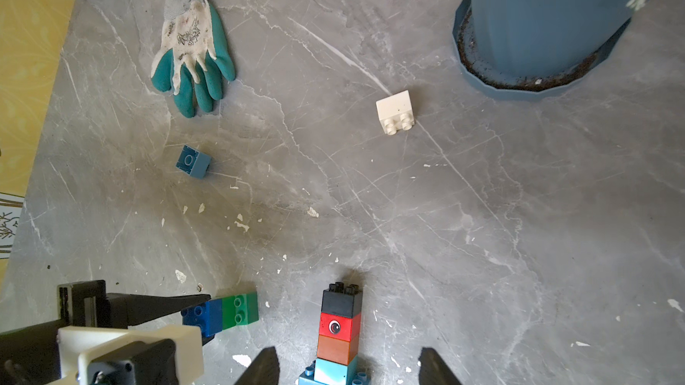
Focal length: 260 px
Does the loose blue square brick at (194,161) need moving right or left to be centred horizontally in the frame?
right
with the blue plant pot at (544,43) as reference, is the loose blue square brick at (194,161) up or down in the image
down
Horizontally, is the blue plant pot at (544,43) on the left of the gripper?
no
With respect to the blue plant pot at (544,43), what is the relative position of the white brick at (394,111) along the camera's left/right, up/down and forward/back axes? Report lengths in millimetres.
98mm to the left / 25mm down / 59mm forward
quick depth q: does the loose blue square brick at (194,161) need to go farther from the cam or closer to the cam to get to the blue plant pot at (544,43)?
closer
